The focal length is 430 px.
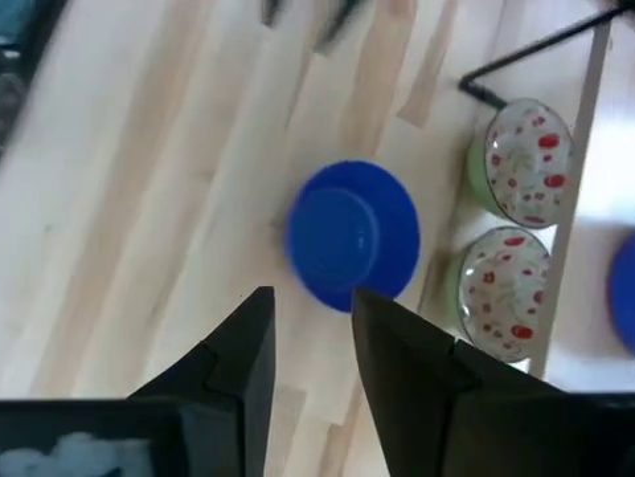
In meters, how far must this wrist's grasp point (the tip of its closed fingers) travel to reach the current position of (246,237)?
0.244

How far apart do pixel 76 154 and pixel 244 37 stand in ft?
0.539

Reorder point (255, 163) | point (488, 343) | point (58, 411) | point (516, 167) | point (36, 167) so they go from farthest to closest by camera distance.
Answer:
point (516, 167) → point (488, 343) → point (255, 163) → point (36, 167) → point (58, 411)

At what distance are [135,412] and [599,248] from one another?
0.338m

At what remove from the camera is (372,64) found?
0.405 metres

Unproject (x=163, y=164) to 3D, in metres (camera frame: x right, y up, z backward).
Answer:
(-0.118, 0.056, -0.319)

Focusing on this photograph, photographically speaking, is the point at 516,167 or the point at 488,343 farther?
the point at 516,167

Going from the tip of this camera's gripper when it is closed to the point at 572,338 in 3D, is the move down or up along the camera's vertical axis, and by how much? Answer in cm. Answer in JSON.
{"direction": "down", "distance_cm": 4.6}

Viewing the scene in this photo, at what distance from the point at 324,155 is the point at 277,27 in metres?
0.116

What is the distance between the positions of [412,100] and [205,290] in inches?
10.45

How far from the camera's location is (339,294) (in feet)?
1.215

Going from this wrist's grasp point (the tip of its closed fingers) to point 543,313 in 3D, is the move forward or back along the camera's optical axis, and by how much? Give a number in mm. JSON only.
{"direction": "forward", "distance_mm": 179}

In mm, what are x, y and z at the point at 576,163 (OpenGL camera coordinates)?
(176, 51, -307)

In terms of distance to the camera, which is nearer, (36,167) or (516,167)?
(36,167)

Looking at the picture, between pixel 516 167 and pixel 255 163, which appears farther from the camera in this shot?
pixel 516 167

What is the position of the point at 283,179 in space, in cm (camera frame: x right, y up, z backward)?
(-2.9, 5.0, -36.1)

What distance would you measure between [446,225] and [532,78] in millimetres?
207

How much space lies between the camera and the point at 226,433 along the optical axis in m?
0.051

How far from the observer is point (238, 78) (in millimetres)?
348

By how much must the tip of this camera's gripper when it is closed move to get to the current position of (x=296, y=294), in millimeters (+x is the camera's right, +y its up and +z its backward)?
(-19, -29, -253)

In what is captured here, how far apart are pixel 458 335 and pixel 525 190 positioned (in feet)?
0.540

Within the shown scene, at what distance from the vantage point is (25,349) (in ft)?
0.899

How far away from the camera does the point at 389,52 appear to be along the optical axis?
1.357ft

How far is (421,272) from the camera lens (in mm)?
419

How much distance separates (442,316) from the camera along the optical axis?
428 mm

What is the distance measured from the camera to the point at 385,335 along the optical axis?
3.28 inches

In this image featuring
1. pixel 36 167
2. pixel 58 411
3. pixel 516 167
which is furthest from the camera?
pixel 516 167
